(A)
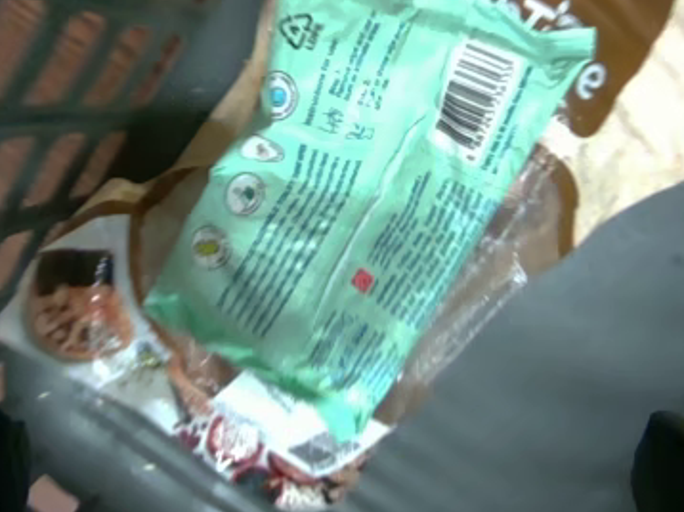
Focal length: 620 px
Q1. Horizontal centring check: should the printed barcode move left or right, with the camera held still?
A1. Left.

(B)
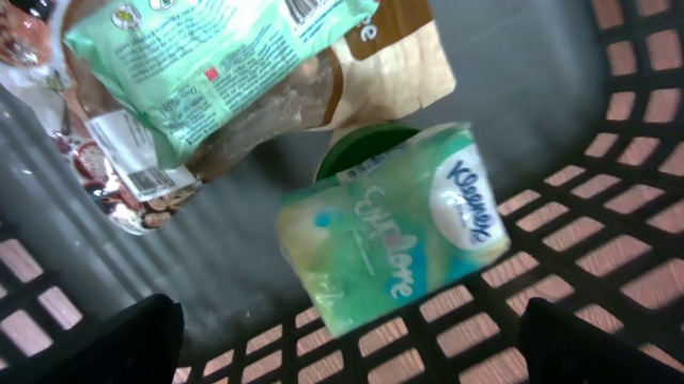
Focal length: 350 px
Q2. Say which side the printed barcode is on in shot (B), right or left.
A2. Left.

